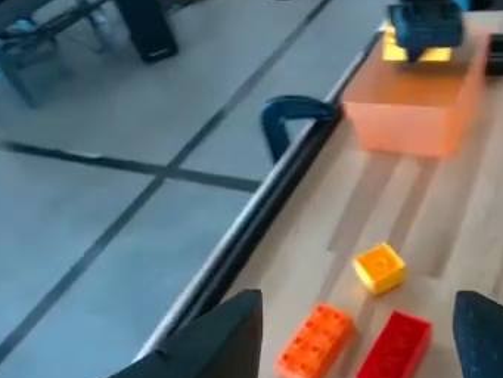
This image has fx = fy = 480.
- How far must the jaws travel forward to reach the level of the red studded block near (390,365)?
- I'd say 192 mm.
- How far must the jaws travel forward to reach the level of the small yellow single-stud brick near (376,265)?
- I'd say 274 mm.
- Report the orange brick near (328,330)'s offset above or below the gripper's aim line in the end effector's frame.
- Move 141 mm down.
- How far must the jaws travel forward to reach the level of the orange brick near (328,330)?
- I'd say 224 mm.
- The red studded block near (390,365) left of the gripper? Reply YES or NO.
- NO
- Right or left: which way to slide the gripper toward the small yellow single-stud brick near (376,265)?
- Right, as far as I can tell.
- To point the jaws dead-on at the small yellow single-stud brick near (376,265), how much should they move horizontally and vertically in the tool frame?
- Go 34 mm right and 109 mm down.
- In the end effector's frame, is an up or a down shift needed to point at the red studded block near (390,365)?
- Go down.
